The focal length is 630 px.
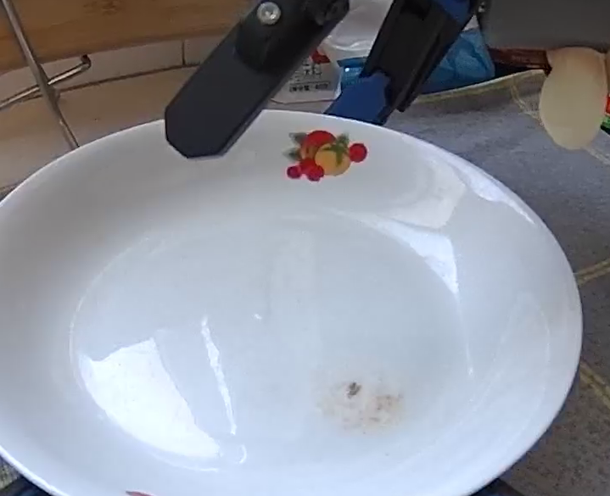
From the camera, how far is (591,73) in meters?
0.18

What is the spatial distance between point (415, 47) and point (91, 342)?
155 millimetres

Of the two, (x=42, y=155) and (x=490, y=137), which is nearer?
(x=42, y=155)

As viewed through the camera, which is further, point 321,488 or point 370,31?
point 370,31

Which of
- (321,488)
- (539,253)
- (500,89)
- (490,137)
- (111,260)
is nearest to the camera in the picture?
(321,488)

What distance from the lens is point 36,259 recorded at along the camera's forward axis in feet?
0.58

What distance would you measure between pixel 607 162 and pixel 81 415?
31.2 centimetres

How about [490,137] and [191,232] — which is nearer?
[191,232]

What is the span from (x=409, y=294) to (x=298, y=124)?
0.246ft

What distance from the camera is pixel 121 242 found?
0.20 m

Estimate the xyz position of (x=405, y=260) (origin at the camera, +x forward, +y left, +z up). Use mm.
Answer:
(205, -33, -4)

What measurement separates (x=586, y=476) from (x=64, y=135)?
293 millimetres

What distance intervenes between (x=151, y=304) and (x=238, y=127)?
0.07 m

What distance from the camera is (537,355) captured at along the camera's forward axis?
5.78 inches

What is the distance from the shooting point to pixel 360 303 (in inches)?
7.66

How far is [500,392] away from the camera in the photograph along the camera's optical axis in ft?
0.48

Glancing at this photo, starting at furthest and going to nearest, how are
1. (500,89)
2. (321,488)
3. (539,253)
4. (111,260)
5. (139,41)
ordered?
(500,89) > (139,41) > (111,260) > (539,253) > (321,488)

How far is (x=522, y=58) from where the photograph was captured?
404 mm

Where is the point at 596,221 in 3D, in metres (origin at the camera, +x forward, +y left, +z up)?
(0.280, -0.140, 0.015)

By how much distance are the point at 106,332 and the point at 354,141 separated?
108 mm

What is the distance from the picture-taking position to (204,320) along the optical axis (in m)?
0.19

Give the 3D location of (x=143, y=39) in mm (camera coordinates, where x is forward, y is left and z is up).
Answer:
(299, 79, 107)

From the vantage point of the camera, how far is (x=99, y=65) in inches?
15.29
